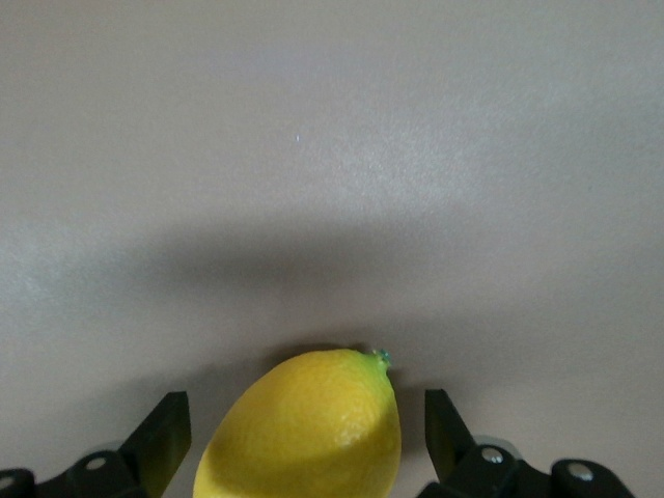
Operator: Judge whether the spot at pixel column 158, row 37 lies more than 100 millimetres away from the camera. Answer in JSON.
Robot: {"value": true}
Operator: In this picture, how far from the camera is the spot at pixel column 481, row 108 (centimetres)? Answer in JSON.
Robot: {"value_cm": 17.0}
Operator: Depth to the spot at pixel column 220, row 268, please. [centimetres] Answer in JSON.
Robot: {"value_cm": 17.7}
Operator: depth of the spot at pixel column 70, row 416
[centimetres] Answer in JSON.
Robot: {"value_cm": 18.3}
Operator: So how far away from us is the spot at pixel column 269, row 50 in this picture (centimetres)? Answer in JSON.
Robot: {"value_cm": 16.9}
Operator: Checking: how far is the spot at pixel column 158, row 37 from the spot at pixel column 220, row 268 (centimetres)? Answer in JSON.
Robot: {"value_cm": 10.2}
